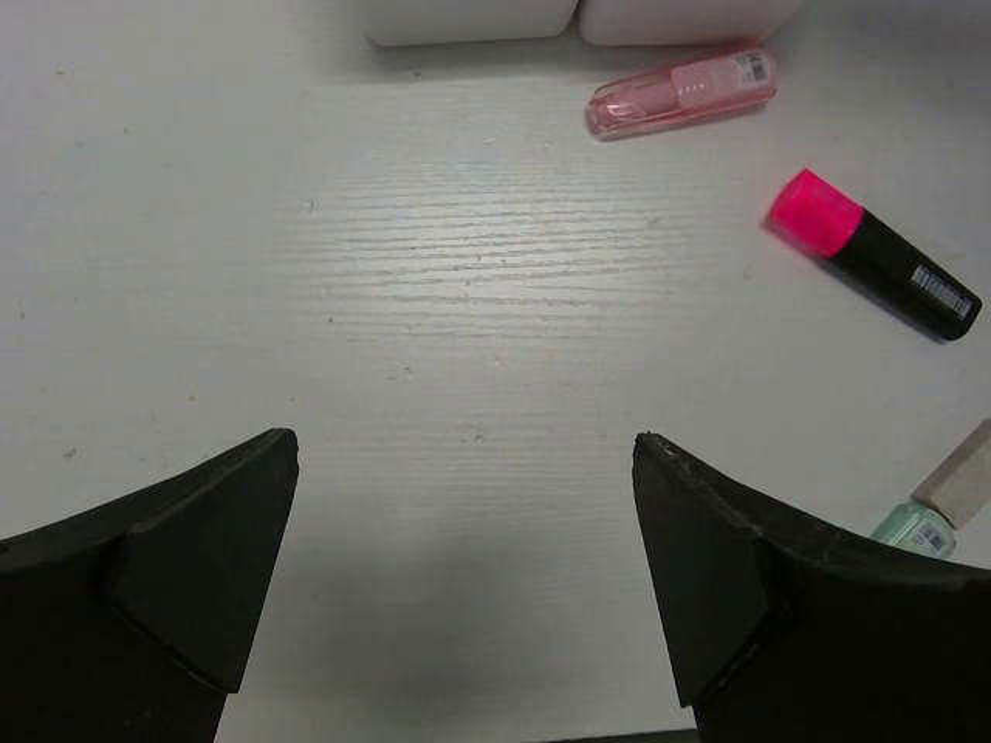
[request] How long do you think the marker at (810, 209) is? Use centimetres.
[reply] 10.6cm.
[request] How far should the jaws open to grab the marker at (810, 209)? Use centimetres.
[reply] 2.5cm.
